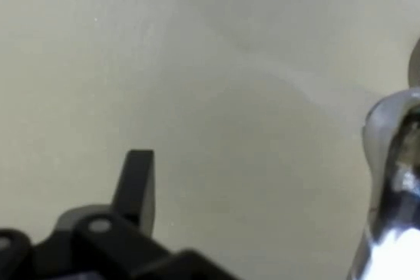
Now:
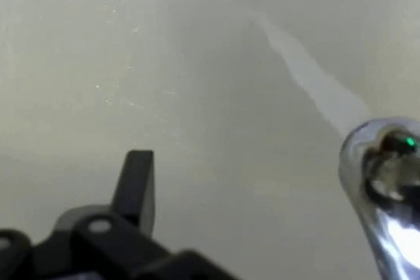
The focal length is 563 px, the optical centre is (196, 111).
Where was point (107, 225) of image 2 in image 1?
on the gripper
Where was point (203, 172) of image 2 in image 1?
hidden
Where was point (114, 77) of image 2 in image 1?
[19, 133]
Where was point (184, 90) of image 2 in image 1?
[91, 143]
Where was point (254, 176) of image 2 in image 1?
[166, 230]
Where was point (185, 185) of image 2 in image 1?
hidden
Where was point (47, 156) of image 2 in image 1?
out of view
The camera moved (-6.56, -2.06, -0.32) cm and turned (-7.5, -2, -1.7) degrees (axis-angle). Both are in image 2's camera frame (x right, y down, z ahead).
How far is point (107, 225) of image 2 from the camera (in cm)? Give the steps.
Match in image 1: it moves with the camera, so can't triangulate
Depth ≈ 11.5 cm
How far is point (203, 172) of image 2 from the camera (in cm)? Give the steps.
Match in image 1: hidden, so can't triangulate
Depth ≈ 52.5 cm
